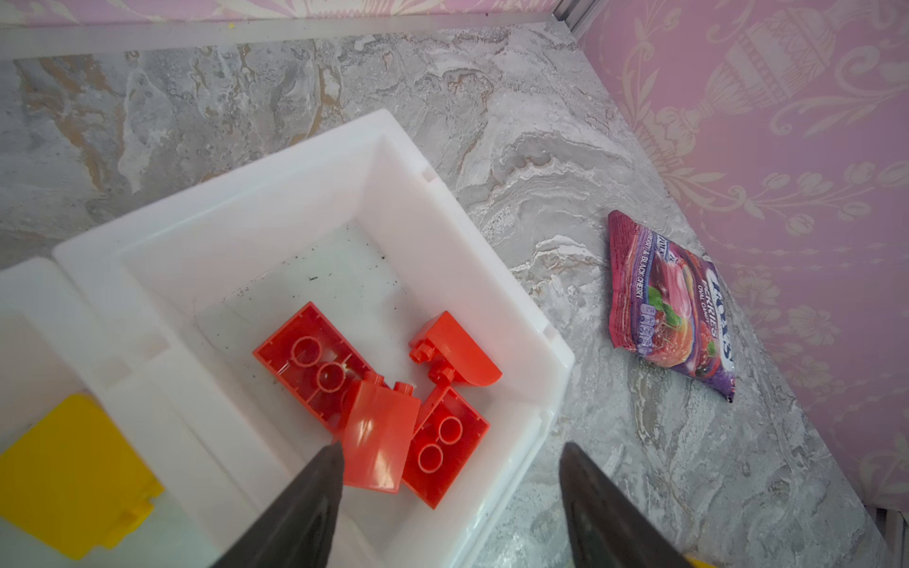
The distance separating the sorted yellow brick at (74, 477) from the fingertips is twelve centimetres.
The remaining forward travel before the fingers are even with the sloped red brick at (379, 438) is four centimetres.
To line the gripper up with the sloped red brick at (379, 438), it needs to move three centimetres to the left.
